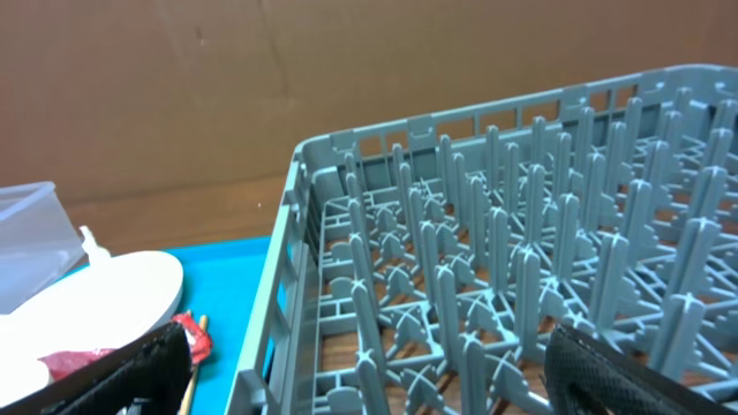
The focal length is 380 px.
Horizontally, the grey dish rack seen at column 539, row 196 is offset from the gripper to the right.
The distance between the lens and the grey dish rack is 12.9 inches.
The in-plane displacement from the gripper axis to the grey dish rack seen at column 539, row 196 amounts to 6.0 inches right and 2.3 inches down.
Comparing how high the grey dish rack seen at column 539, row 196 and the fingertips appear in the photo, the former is higher.
